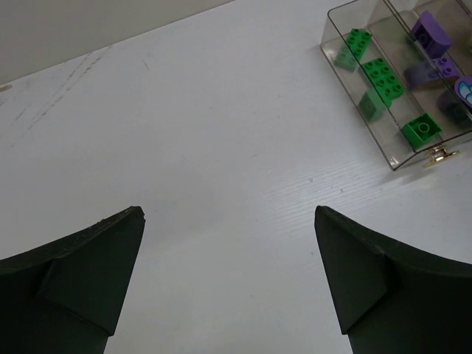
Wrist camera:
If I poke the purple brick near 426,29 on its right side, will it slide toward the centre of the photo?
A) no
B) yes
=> B
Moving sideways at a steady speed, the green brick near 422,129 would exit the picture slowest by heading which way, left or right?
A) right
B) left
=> B
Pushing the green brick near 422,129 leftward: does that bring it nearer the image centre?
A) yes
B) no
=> A
